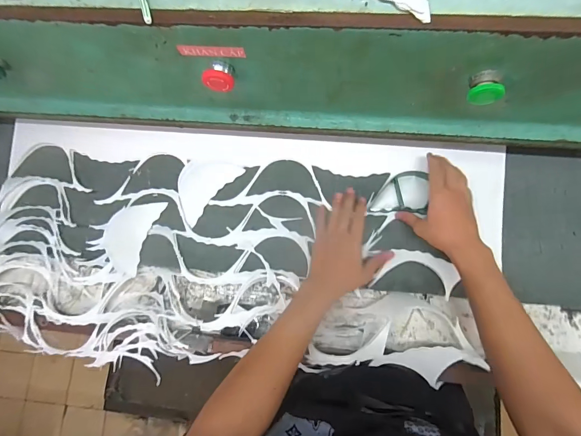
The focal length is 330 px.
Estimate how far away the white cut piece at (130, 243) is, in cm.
59.9
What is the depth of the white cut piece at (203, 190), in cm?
60.5
